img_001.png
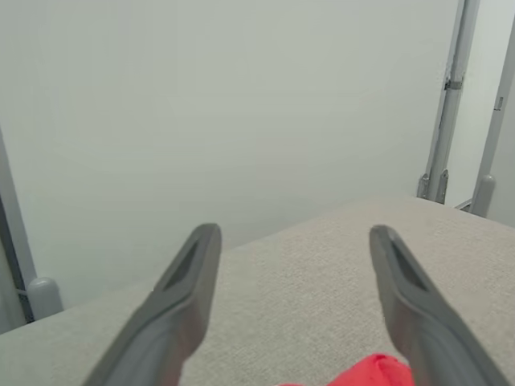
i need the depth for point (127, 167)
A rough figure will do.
From where the picture was taken, point (127, 167) is about 640 mm away.
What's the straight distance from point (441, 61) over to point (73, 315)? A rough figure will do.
The direct distance between point (441, 61) and point (73, 315) works out to 1057 mm.
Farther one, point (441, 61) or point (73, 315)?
Out of point (441, 61) and point (73, 315), the one further from the camera is point (441, 61).
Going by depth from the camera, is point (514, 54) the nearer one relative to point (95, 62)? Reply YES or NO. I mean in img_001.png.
NO
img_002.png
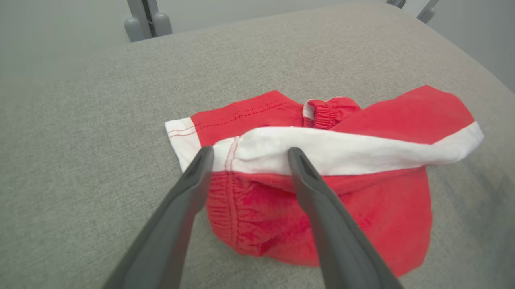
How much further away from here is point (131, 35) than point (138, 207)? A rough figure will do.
The additional distance from the camera to point (131, 35), beyond point (138, 207), is 337 mm.
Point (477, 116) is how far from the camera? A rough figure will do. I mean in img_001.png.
The distance between the camera and point (477, 116) comes out to 1200 mm.
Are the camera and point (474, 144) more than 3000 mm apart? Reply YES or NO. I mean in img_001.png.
NO
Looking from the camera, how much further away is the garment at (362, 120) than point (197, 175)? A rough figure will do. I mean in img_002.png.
Compared with point (197, 175), the garment at (362, 120) is farther from the lens by 80 mm.
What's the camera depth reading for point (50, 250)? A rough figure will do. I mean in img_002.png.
By my estimate, point (50, 250) is 121 mm from the camera.
